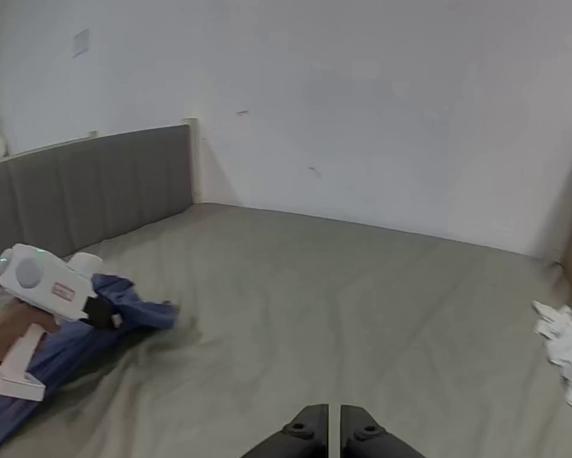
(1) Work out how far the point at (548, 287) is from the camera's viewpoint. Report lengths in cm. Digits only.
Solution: 69.8
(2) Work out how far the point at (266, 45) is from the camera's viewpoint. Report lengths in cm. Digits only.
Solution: 119.8
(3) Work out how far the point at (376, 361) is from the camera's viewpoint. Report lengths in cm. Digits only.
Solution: 49.7
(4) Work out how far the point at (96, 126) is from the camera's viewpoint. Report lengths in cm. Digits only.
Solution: 188.6
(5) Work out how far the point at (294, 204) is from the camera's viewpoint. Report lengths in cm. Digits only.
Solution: 133.3
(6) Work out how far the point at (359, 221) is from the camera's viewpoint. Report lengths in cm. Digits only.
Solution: 120.9
